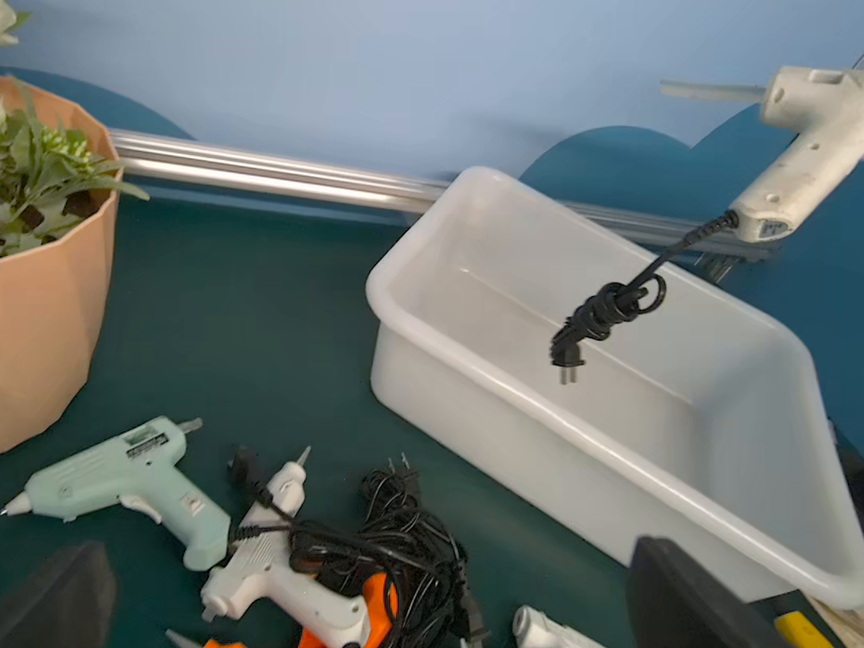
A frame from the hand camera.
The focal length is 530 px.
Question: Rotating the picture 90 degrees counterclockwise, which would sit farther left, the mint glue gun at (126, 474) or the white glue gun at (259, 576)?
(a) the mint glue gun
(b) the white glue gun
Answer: a

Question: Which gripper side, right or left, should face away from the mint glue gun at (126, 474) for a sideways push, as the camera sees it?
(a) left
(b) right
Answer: b

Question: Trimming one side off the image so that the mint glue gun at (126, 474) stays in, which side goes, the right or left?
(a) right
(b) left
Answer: a

